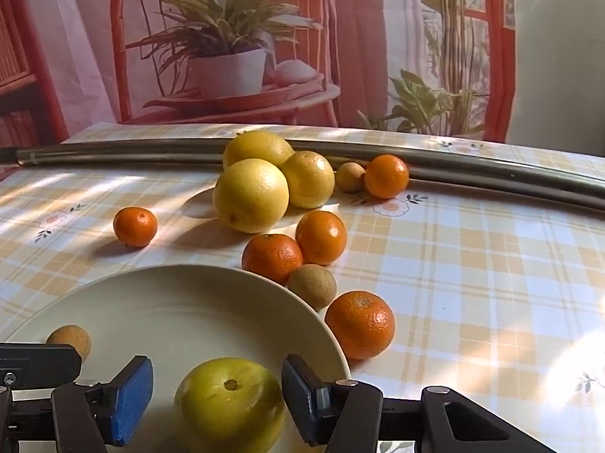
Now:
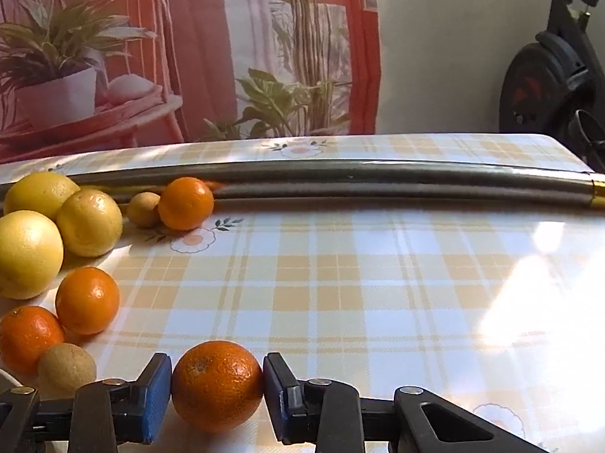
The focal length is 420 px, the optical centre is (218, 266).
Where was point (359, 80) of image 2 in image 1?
[496, 94]
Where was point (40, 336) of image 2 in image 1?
[291, 257]
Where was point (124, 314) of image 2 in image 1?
[345, 254]
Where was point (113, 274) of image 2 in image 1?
hidden
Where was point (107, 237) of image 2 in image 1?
[324, 193]
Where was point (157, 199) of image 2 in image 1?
[362, 169]
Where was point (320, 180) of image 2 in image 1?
[489, 175]
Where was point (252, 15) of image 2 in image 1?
[407, 20]
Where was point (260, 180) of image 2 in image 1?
[443, 167]
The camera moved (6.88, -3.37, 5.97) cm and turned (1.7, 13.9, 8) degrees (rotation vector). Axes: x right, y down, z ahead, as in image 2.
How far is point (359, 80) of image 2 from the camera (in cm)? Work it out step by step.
Match in image 1: (496, 94)
Lens distortion: too large to triangulate
Depth ≈ 82.7 cm
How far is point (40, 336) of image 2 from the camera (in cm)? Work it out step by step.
Match in image 1: (291, 257)
Lens distortion: too large to triangulate
Depth ≈ 19.0 cm
